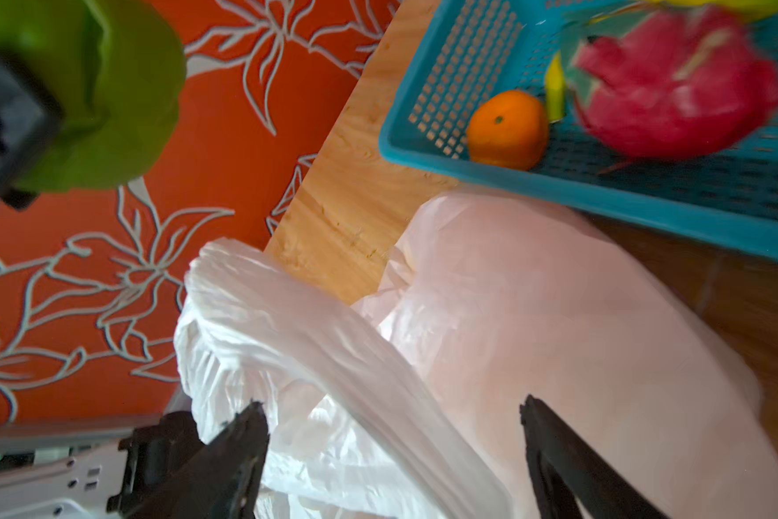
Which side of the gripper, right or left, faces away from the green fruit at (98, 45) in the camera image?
right

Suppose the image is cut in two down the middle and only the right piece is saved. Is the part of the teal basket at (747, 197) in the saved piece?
yes

